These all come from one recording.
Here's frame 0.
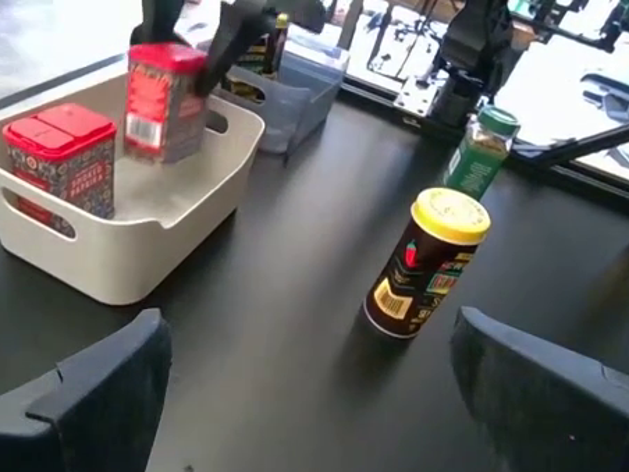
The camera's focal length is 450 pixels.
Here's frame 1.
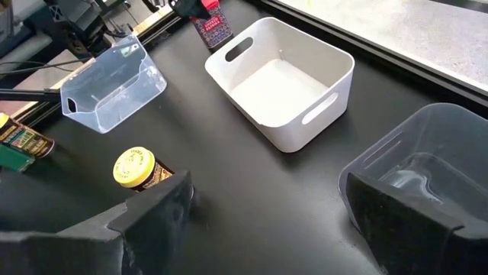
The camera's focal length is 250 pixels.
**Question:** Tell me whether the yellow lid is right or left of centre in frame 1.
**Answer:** left

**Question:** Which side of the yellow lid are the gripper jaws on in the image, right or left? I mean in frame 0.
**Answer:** left

